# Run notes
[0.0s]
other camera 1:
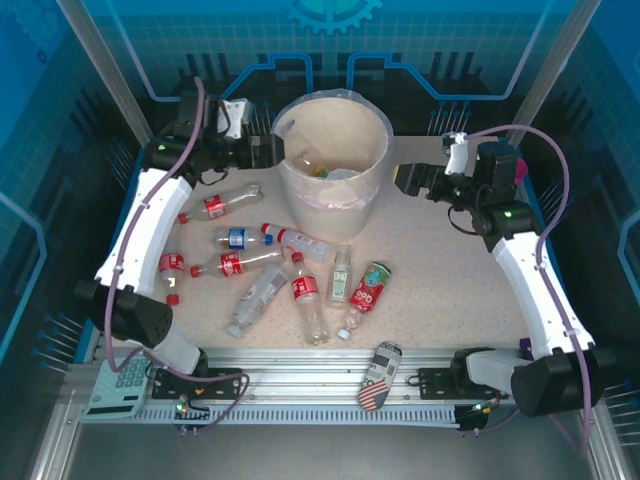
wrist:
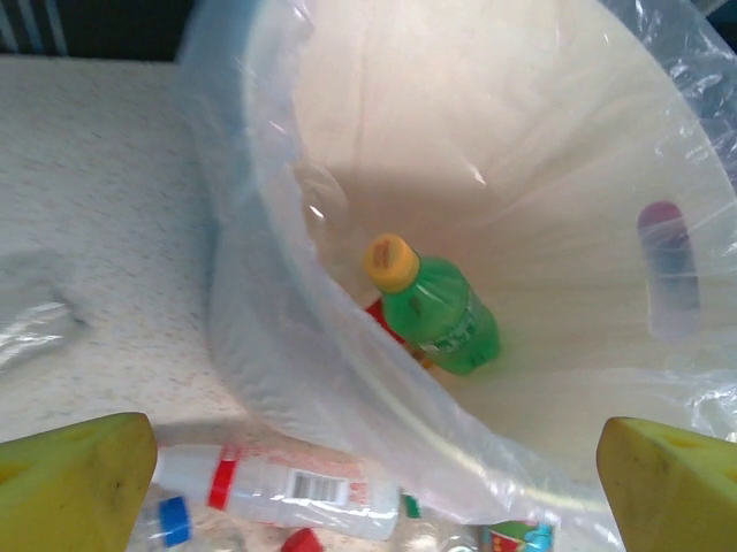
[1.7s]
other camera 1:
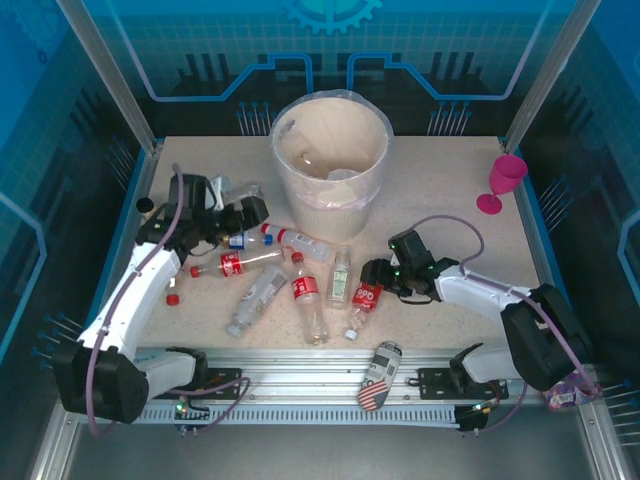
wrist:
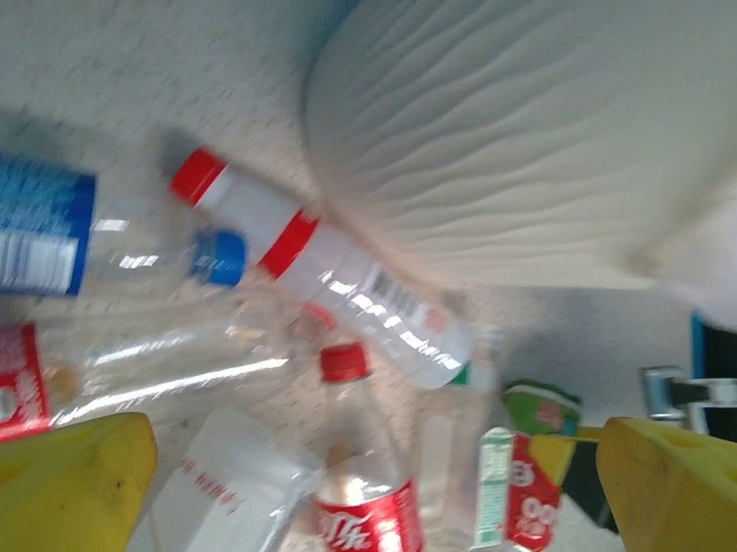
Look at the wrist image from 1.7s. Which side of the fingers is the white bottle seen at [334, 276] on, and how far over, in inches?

Left by 0.9 in.

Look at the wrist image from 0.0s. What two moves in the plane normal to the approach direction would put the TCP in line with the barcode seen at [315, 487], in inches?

Left by 1.7 in / down by 8.7 in.

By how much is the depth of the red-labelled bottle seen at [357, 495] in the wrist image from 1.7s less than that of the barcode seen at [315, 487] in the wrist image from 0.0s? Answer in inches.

3.2 in.

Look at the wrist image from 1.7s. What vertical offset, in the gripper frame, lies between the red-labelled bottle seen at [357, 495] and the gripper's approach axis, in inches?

Down by 6.1 in.

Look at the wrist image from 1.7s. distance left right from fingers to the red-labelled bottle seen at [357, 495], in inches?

Left by 0.4 in.

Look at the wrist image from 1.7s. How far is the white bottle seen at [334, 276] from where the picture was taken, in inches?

9.9 in.

